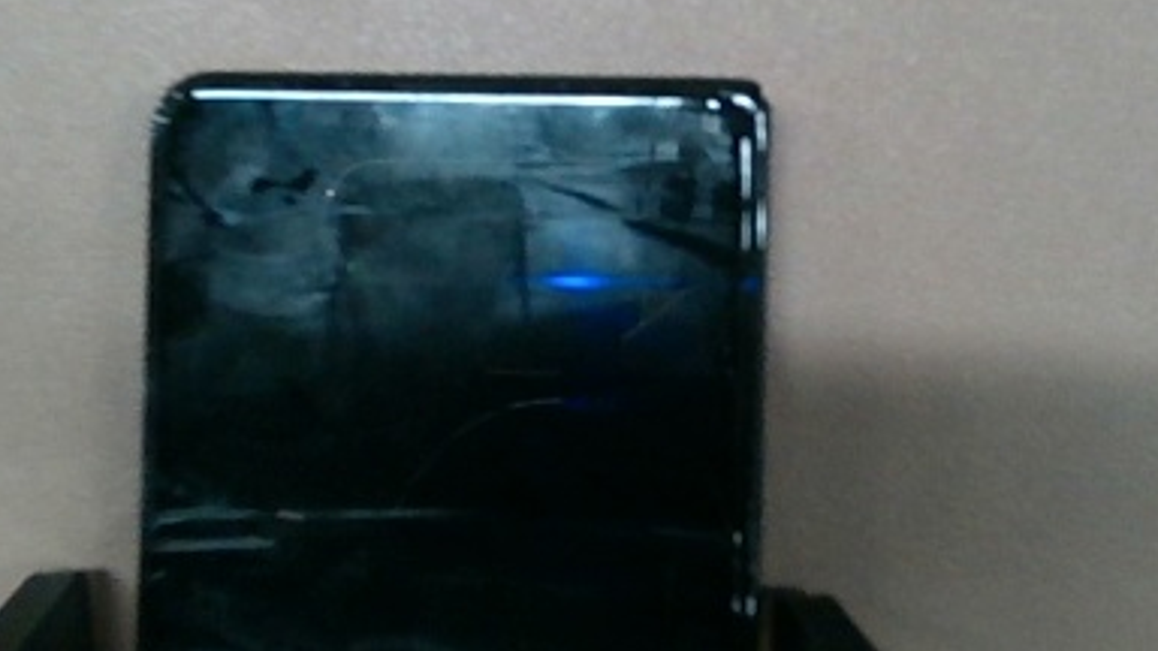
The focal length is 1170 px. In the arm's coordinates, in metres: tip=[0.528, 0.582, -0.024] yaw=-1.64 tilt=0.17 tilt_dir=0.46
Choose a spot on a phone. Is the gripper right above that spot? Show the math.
Phone: pixel (453, 453)
Going straight down, the gripper lands at: (446, 610)
Error right in the picture ≈ 0.005 m
Error up in the picture ≈ 0.027 m
Picture right, in the arm's axes = (cos(yaw), sin(yaw)) = (cos(-1.64), sin(-1.64)) = (-0.069, -0.998)
Picture up, in the arm's axes = (-sin(yaw), cos(yaw)) = (0.998, -0.069)
Move = error right × picture right + error up × picture up = 0.005 × (-0.069, -0.998) + 0.027 × (0.998, -0.069) = (0.027, -0.007) m
Goal = tip + move = (0.528, 0.582) + (0.027, -0.007) = (0.555, 0.575) m
Length of the move = √(0.027² + (-0.007)²) = 0.028 m
Lined up (within 0.02 m)? 0.028 ≥ 0.02, so no
